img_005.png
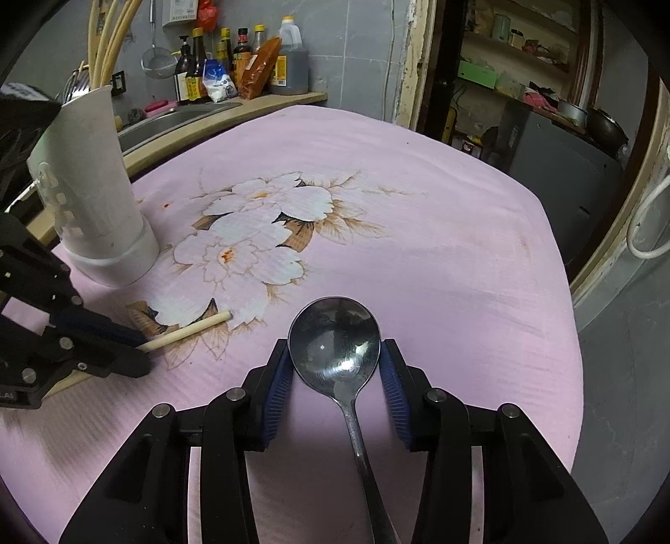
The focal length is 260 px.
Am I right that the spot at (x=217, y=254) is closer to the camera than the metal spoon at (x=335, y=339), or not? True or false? false
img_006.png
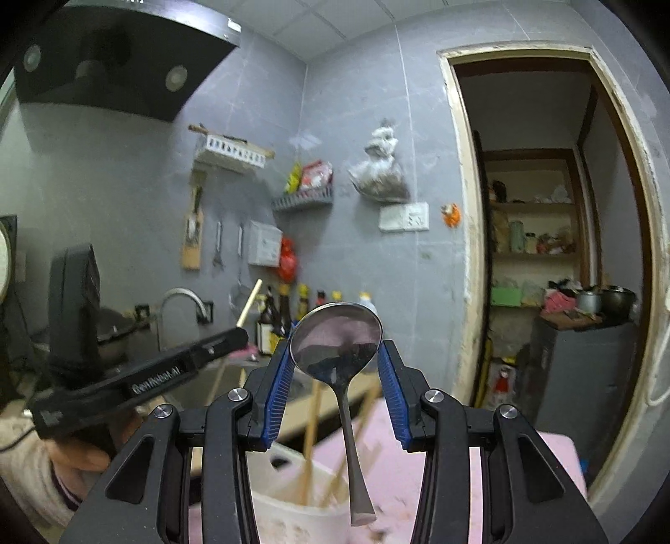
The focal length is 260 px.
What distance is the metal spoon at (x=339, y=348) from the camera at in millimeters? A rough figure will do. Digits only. 113
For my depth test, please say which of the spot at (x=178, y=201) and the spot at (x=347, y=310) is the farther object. spot at (x=178, y=201)
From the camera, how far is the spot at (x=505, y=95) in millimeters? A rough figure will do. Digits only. 1214
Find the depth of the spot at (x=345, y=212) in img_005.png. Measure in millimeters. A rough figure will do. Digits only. 199
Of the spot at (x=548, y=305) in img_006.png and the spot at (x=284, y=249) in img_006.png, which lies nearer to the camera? spot at (x=284, y=249) in img_006.png
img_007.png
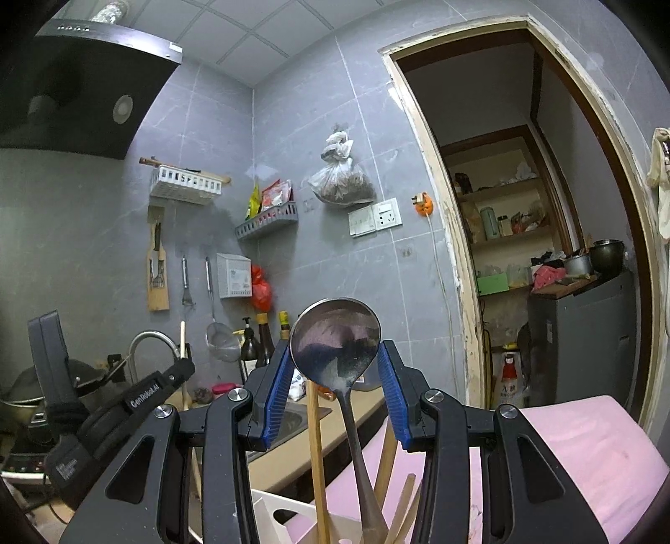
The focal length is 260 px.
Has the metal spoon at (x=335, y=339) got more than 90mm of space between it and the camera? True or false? true
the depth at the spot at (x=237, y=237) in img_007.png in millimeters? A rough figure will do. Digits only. 999
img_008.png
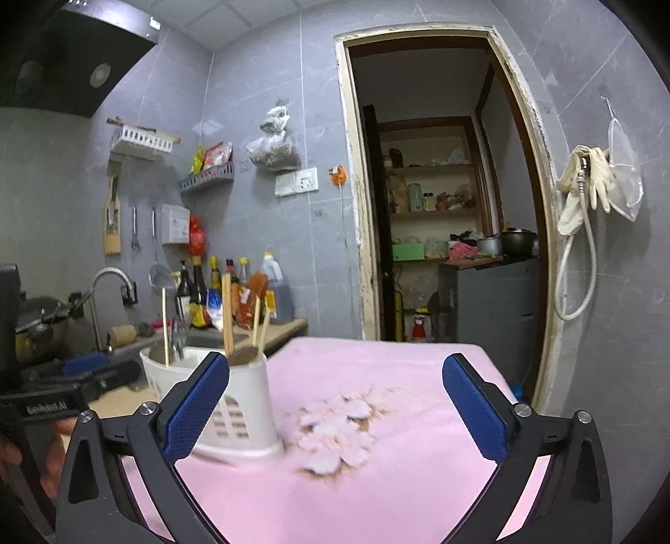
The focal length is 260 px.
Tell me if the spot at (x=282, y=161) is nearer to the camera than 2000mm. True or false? true
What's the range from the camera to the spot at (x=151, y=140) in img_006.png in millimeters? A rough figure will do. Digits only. 621
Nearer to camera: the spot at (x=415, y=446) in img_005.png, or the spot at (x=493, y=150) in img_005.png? spot at (x=415, y=446) in img_005.png
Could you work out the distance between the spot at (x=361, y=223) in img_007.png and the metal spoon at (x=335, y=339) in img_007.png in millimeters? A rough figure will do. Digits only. 724
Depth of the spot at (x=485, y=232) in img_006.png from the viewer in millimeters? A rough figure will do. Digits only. 743
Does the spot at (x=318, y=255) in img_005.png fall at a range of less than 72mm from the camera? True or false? false
